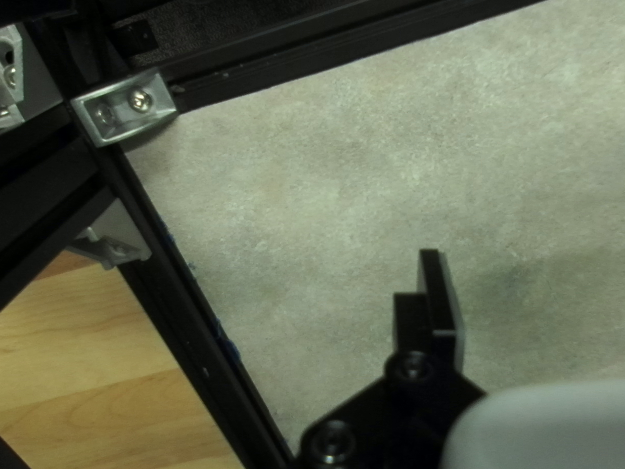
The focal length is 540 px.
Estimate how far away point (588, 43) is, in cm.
21.2
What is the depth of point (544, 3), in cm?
20.5
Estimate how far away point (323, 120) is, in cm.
22.5
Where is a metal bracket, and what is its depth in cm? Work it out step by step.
Position in the image: (127, 107)
Edges: (83, 124), (169, 92)
Size in pixels = √((169 - 83)² + (124 - 92)²) = 92 px
Real size ≈ 3.4 cm
Distance = focal length · real size / size in pixels = 540 · 3.4 / 92 = 20.0 cm
